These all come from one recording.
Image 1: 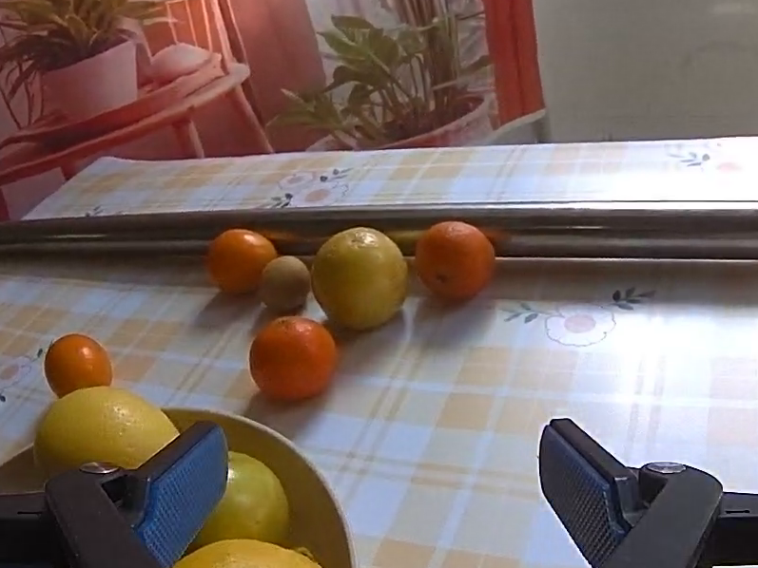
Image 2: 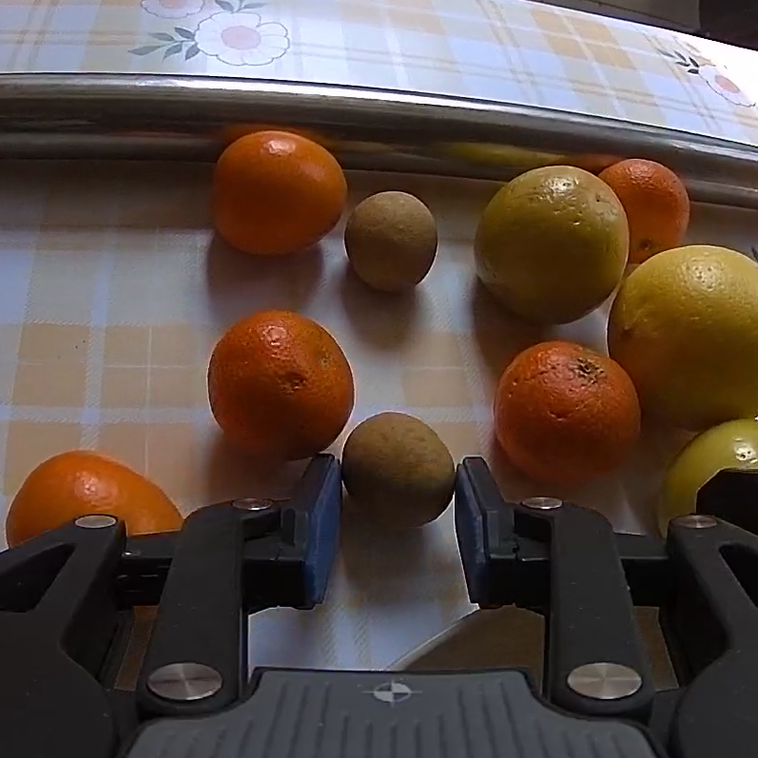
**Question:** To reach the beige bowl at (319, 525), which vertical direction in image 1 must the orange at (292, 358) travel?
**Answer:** Down

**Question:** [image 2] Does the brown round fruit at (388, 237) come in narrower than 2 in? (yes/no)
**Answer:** Yes

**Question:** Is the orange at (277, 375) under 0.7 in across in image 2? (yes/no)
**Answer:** No

